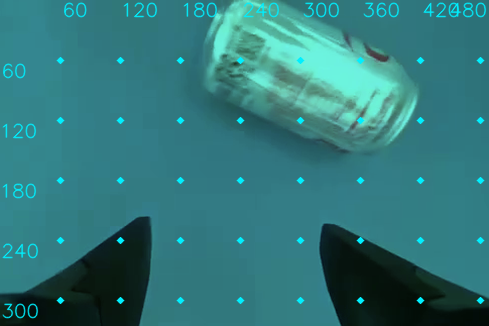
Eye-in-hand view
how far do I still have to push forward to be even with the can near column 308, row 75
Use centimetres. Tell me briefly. 9.3 cm.
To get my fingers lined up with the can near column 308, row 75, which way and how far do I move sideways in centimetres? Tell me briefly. About 4.3 cm right, I think.
